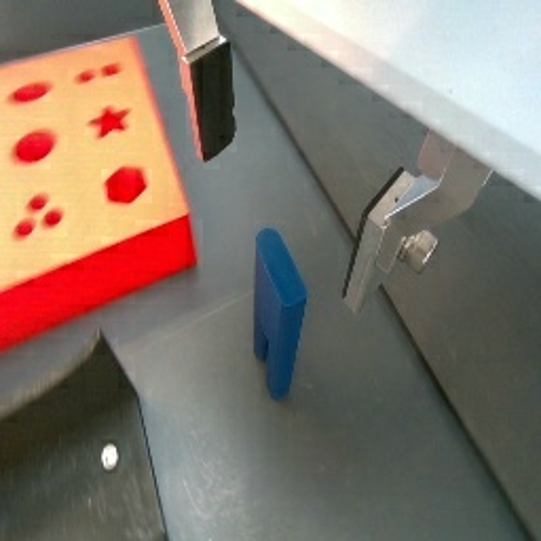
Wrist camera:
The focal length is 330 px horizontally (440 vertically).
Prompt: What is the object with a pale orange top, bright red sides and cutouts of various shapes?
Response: A shape-sorting board or box

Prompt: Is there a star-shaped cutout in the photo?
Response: Yes, there is a star-shaped cutout.

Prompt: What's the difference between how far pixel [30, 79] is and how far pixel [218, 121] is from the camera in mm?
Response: 183

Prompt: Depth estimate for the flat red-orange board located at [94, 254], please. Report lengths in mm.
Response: 240

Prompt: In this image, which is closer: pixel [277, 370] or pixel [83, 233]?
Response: pixel [277, 370]

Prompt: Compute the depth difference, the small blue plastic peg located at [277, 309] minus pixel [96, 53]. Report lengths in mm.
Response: -186

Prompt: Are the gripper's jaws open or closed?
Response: The gripper's jaws are open.

